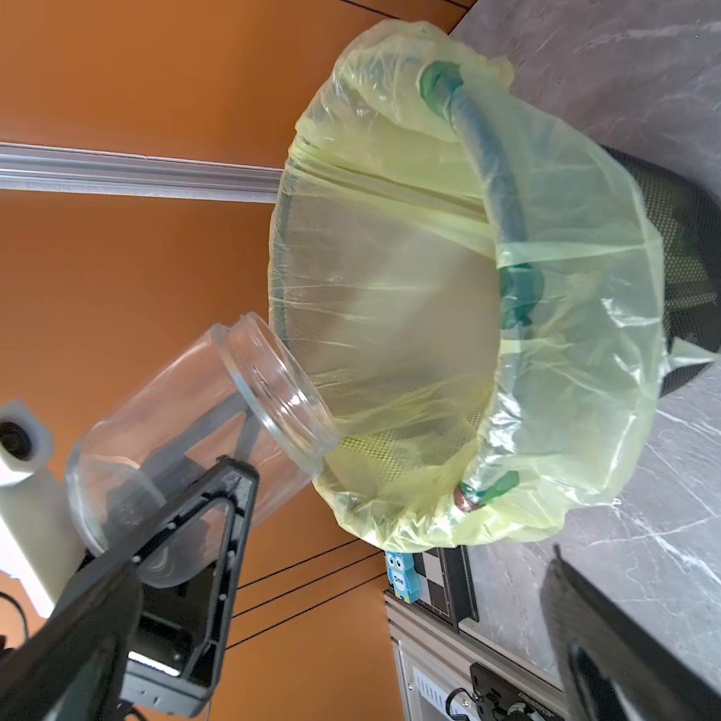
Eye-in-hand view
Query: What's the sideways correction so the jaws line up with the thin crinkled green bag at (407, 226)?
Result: The left/right displacement of the thin crinkled green bag at (407, 226) relative to the tool tip is 4.9 centimetres right.
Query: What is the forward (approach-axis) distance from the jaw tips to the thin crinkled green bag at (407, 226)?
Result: Moving straight along its axis, the tool tip reaches the level of the thin crinkled green bag at (407, 226) after 26.2 centimetres.
